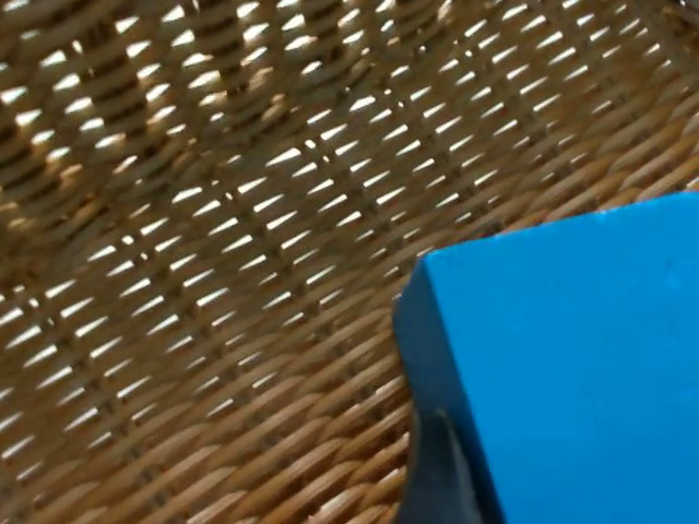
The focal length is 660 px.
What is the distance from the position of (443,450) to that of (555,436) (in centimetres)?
1.7

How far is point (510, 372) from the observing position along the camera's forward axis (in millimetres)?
103

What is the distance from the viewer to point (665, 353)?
0.106 meters

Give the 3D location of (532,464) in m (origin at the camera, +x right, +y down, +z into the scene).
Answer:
(0.027, 0.027, 0.099)

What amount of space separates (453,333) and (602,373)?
2.4cm

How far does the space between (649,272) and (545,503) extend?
4.2cm

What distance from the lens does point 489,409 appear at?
10.1cm

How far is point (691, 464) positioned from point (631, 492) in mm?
11

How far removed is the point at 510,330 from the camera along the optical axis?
0.347ft

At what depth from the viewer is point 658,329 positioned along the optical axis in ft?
0.352

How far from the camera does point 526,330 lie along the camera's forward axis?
0.347 ft

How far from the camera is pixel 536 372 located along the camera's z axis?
0.104 m

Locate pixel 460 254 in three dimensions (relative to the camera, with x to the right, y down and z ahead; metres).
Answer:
(0.018, -0.004, 0.109)

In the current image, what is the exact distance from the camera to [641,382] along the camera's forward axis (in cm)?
10.5

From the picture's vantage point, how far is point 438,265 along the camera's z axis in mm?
108

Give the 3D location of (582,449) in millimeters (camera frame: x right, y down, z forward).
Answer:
(35, 25, 100)

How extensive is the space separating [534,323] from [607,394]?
1.5 cm

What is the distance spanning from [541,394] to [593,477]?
1.4 centimetres
